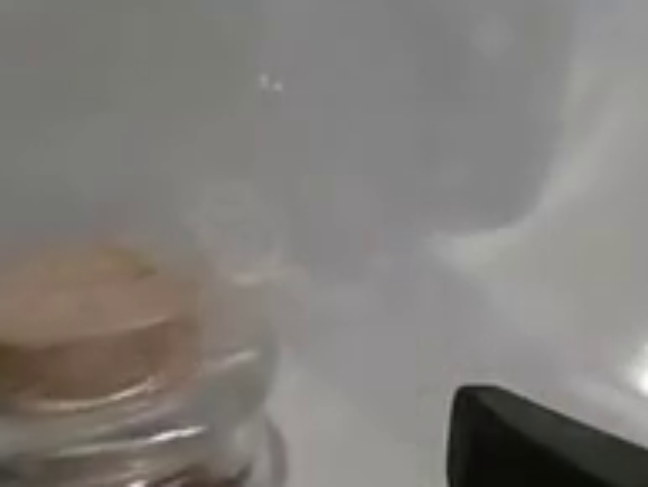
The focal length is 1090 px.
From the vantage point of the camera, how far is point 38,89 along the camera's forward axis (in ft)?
0.384

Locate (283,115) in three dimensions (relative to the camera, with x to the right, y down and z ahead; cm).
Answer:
(-0.5, -1.4, 12.4)

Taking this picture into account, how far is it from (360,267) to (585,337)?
29 millimetres

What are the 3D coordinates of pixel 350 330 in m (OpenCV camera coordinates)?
(0.002, 0.010, 0.135)

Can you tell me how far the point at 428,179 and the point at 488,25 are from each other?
18 millimetres

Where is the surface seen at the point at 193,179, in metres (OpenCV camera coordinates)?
(-0.015, -0.007, 0.124)

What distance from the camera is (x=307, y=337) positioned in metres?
0.134

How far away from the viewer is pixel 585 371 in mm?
143

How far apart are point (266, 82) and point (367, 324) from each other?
0.106ft

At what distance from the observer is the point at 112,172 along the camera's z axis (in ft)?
0.400

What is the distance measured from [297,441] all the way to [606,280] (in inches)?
1.61

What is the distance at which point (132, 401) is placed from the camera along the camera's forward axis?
0.098 m

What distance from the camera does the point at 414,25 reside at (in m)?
0.124

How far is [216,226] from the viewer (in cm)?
12.7

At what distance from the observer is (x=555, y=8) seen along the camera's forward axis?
126 millimetres

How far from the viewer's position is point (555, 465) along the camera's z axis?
0.306 ft
